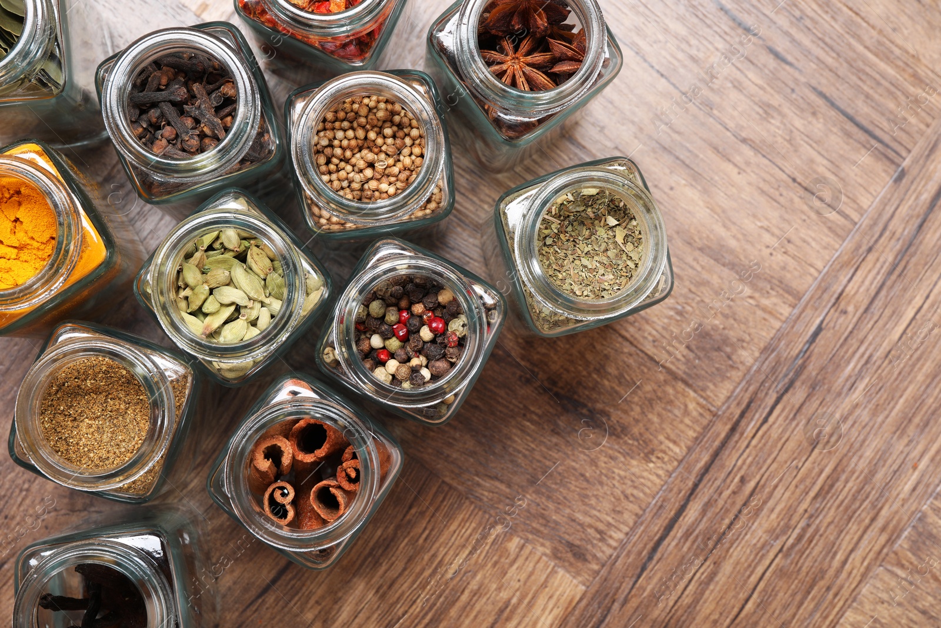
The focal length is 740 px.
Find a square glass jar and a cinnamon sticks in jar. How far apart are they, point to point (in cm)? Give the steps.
Square glass jar: pixel (282, 312), depth ≈ 21.7 cm
Cinnamon sticks in jar: pixel (306, 472), depth ≈ 23.8 cm
Offset across the image ≈ 5.2 cm
Depth offset = 23.8 − 21.7 = 2.1 cm
Distance = √(offset across the image² + depth offset²) = √(5.2² + 2.1²) = 5.6 cm
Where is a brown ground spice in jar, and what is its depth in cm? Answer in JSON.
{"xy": [95, 414], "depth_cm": 23.4}
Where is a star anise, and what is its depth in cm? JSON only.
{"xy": [521, 65], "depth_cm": 23.8}
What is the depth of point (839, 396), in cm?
28.3
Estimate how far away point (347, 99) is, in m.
0.235
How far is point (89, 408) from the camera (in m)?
0.234
